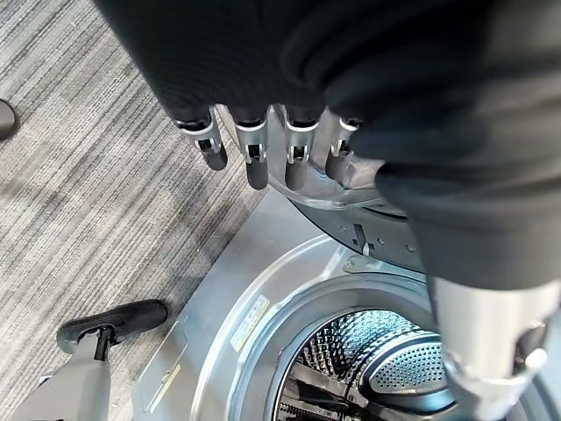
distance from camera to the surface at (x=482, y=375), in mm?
83 mm
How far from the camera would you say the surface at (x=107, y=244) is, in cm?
55.2 cm
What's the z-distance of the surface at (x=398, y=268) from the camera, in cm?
33.1 cm
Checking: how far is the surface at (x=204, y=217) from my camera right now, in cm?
63.0 cm
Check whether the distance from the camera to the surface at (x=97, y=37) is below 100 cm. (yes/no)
Yes
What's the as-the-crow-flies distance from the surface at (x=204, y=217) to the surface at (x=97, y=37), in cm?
37.8 cm
